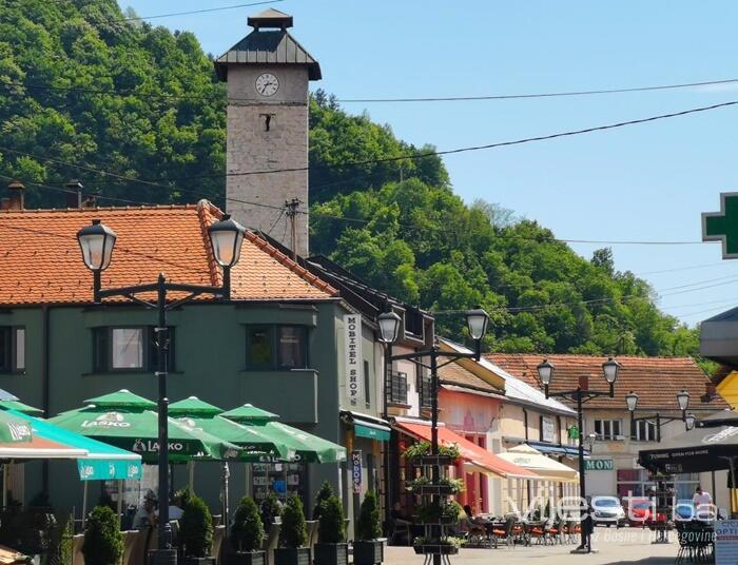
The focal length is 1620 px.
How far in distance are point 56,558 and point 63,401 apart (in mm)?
17787

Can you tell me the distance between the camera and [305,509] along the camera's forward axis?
37969mm

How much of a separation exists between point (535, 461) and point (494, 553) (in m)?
12.9

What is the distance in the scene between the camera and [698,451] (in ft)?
87.9

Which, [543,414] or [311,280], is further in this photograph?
[543,414]

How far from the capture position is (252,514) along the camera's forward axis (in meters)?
25.8

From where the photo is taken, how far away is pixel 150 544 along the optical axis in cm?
2386

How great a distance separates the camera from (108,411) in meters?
26.1

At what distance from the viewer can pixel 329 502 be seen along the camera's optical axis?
2909 centimetres

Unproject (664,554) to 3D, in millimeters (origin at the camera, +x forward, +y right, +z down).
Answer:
(35375, 6440, 5935)

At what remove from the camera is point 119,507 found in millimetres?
25281

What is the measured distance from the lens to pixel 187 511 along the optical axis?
24.0 metres

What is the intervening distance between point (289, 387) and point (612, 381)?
7.48 meters

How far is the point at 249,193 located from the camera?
6475 centimetres

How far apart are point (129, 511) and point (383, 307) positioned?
1368 cm

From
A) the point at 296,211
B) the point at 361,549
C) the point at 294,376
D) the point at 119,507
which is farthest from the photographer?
the point at 296,211

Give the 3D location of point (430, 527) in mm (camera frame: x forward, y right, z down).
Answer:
(27875, 1058, 4206)

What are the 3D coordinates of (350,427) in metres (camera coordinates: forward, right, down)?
(39.75, -0.45, 3.55)

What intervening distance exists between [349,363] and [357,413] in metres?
1.56

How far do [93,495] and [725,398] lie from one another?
47161 millimetres

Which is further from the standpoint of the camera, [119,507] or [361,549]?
[361,549]

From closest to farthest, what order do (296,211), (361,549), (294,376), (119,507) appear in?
1. (119,507)
2. (361,549)
3. (294,376)
4. (296,211)

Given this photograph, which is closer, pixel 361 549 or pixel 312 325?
pixel 361 549
